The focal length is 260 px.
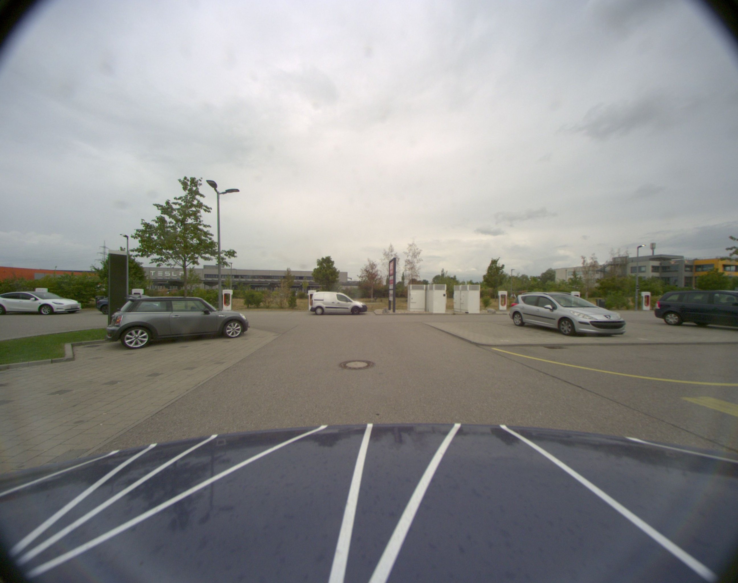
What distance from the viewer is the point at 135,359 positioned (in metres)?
6.54

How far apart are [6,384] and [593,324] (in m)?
14.5

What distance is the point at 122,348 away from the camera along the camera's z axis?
6.75m

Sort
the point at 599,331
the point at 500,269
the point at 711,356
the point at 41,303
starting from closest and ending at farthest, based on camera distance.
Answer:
1. the point at 711,356
2. the point at 599,331
3. the point at 41,303
4. the point at 500,269

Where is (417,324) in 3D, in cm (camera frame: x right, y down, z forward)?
(242, 152, 1328)

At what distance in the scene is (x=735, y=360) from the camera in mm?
6253

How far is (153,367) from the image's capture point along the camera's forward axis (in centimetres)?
595

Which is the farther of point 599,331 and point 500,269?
point 500,269

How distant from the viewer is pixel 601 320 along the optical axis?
27.6 ft

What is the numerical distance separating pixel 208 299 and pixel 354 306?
1377cm

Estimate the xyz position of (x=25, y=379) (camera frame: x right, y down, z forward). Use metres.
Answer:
(-6.69, 1.65, 5.03)

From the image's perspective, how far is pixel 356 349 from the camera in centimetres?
746

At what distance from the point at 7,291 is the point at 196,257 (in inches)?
1078

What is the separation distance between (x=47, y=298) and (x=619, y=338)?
34.3m

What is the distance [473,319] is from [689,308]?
9144 millimetres

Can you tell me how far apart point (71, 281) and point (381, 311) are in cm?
2737

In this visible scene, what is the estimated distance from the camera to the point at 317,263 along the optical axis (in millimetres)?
27913

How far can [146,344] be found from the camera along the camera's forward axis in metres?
7.19

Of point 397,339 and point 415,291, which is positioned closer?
point 397,339

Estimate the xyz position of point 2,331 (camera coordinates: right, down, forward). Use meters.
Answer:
(-15.21, 1.52, 10.73)

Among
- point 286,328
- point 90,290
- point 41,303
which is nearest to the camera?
point 286,328

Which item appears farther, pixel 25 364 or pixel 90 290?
pixel 90 290

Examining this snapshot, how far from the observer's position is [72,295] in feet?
73.9
